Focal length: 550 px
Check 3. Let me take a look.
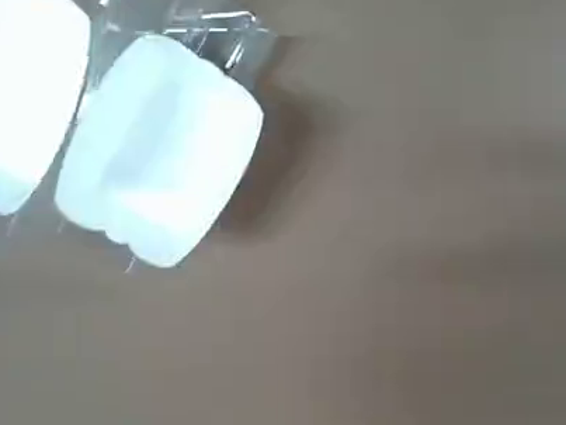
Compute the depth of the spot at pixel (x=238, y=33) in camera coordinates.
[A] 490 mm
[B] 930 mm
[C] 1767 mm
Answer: A
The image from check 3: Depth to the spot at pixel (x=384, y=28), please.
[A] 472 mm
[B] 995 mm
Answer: A
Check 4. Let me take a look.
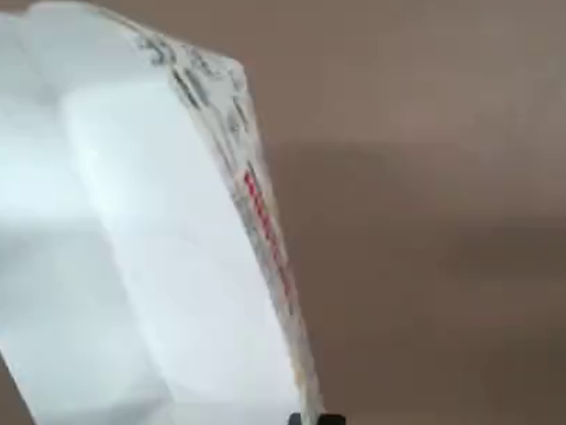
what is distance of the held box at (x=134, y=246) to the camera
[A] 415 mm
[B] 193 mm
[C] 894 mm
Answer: B
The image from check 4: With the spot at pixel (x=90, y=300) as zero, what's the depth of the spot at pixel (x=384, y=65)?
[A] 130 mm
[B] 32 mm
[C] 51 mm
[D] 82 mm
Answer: C
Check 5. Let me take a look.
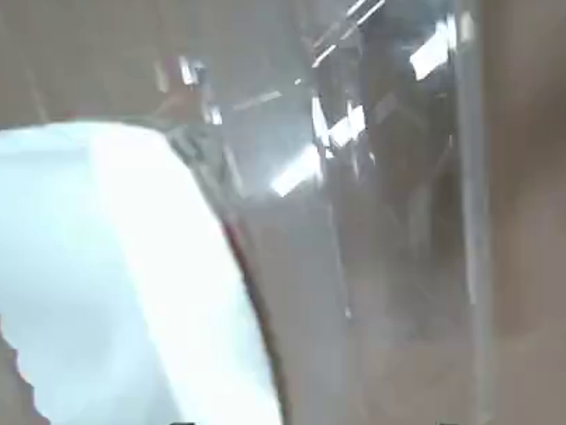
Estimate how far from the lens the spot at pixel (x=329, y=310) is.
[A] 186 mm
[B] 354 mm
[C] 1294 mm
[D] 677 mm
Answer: B
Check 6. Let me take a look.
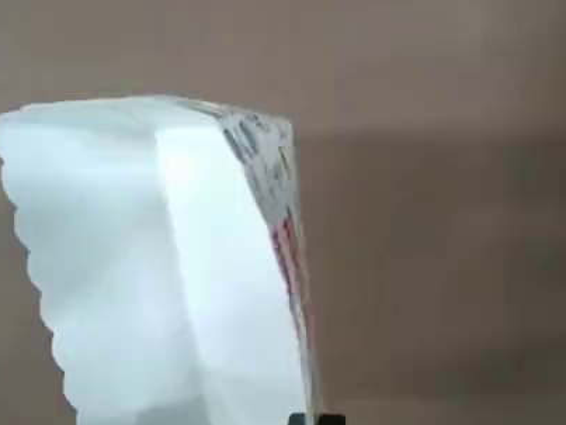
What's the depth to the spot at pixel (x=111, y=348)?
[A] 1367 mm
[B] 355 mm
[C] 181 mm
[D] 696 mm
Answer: C
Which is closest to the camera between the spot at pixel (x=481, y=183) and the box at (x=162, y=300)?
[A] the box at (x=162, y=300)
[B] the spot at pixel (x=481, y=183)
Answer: A
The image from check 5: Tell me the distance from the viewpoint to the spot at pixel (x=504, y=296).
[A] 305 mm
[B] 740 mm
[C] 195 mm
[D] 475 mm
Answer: A
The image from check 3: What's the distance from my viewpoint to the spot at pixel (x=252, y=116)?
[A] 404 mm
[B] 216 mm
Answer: A
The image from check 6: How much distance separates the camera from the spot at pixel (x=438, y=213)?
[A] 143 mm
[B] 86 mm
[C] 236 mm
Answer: C
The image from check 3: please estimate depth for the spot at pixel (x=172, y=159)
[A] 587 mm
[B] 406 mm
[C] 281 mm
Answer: B
